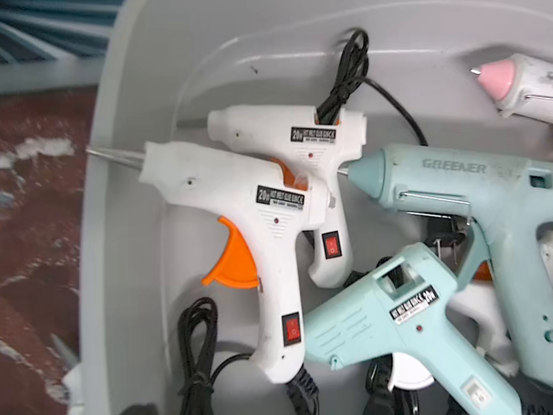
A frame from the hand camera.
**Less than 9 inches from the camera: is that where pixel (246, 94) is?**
No

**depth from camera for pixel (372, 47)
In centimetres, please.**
Pixel (372, 47) sits about 33.0 centimetres away.

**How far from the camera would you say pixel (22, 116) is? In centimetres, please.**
32.4 centimetres or so.

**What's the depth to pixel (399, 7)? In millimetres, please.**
About 305 millimetres.

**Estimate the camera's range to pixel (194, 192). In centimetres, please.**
Roughly 22.7 centimetres.

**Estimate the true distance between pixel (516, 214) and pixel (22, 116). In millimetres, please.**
I'd say 333 millimetres.

